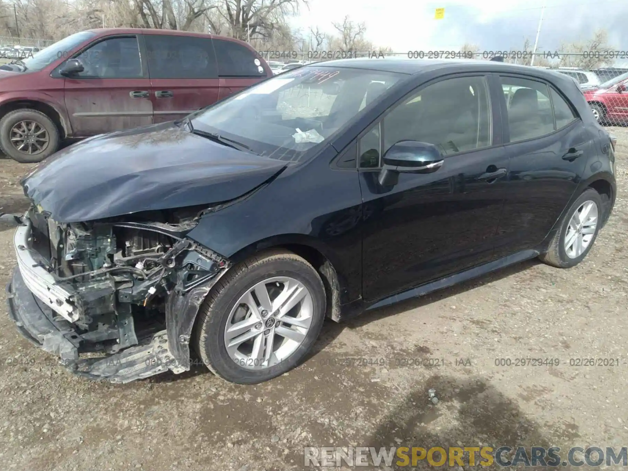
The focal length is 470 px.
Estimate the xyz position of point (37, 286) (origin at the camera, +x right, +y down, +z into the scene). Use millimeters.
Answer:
(-1359, 251, 2296)

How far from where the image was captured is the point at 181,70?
6.96m

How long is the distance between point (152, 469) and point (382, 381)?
1318mm

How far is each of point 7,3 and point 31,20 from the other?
4.30m

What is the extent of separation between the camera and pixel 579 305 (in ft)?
12.4

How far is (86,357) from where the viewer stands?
277 centimetres

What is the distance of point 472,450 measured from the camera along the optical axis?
2.33 m

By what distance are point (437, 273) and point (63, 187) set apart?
237cm

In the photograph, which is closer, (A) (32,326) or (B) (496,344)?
(A) (32,326)

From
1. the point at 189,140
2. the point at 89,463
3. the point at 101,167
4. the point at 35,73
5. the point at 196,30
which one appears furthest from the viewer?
the point at 196,30

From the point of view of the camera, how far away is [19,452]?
2.14 metres

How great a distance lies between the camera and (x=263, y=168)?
2512mm

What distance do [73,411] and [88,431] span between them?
18 cm

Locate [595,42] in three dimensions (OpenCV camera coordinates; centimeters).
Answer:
(2259, -1549, 3753)

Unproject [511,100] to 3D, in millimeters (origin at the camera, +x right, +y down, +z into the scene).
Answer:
(1459, -999, 3457)

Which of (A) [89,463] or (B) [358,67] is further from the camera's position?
(B) [358,67]

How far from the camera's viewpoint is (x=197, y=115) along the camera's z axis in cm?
372

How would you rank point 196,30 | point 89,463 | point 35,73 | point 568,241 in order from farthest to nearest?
point 196,30 → point 35,73 → point 568,241 → point 89,463

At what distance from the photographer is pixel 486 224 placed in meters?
3.34

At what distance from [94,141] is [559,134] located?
3.51 metres

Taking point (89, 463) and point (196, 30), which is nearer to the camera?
point (89, 463)

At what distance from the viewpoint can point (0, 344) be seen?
9.28 feet

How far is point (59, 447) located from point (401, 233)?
2121mm
